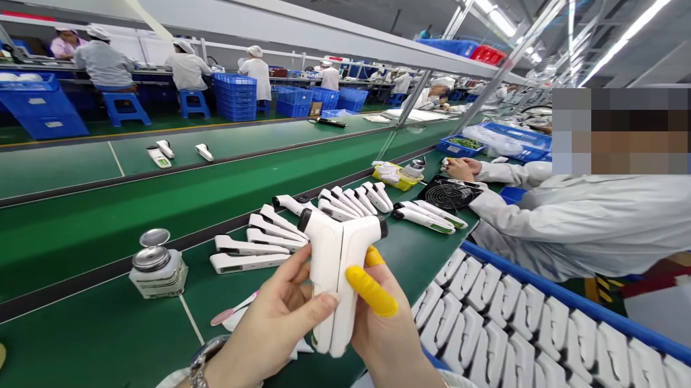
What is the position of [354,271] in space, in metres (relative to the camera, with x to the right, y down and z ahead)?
(0.005, 0.080, 0.182)

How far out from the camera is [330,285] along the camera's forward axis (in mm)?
192

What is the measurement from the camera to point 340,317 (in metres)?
0.189

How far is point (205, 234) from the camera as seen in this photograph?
39.9 centimetres

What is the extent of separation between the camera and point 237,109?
2649 millimetres

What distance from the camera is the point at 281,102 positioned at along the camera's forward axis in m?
3.428

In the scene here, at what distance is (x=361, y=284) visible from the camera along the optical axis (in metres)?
0.182

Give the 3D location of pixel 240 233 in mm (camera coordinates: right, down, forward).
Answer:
(-223, 112, 426)

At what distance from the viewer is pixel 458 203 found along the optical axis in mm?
718

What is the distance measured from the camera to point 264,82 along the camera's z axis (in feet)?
9.301

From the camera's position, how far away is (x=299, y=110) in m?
3.601

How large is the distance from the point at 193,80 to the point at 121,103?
97.7 cm

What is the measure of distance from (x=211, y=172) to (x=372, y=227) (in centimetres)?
63.1

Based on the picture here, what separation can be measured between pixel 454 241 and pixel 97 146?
122.2 centimetres

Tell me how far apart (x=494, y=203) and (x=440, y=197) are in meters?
0.157

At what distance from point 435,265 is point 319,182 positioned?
396 millimetres

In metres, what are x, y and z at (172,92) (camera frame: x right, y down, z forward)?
(-3.270, -2.559, 3.194)

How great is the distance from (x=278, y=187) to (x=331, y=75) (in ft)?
14.229
